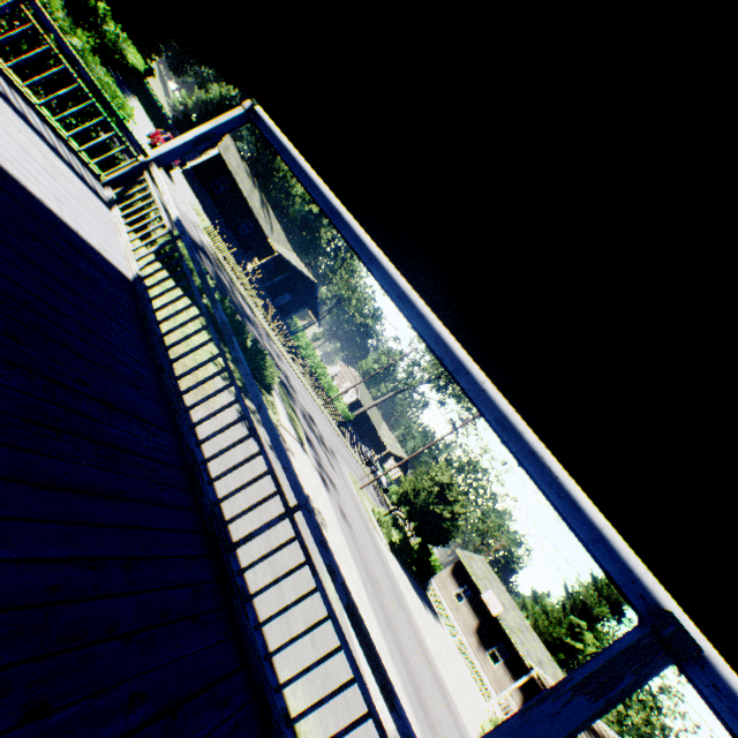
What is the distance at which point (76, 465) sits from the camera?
2.78 m

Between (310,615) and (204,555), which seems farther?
(310,615)

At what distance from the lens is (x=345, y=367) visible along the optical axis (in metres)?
67.4

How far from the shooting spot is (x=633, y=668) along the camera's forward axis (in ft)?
9.46

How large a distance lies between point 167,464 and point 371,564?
1534 cm

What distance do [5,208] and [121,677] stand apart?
441 cm

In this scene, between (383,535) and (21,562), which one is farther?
(383,535)

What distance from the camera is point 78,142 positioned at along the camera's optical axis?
9703 millimetres

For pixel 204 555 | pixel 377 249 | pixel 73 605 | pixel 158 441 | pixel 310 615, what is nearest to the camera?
pixel 73 605

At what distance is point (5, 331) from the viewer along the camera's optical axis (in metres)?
2.85

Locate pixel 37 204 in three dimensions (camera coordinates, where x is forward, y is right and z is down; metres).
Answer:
(4.41, -3.96, -1.96)

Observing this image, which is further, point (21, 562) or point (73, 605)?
point (73, 605)

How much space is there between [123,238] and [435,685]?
1897 cm

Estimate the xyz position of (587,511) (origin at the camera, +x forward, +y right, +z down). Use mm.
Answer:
(3502, 2074, 1352)

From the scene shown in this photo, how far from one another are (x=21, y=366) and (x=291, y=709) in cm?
567

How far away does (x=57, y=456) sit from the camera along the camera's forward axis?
2658 mm

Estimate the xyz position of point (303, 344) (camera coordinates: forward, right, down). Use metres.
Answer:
(56.19, -9.92, -3.78)

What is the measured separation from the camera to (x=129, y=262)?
20.0 feet

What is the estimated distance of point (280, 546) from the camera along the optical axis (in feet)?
12.5

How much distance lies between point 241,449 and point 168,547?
6219 millimetres

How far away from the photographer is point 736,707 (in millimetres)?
2783

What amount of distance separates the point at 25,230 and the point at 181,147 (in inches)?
180

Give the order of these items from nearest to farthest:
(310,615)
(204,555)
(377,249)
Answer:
(204,555) → (377,249) → (310,615)
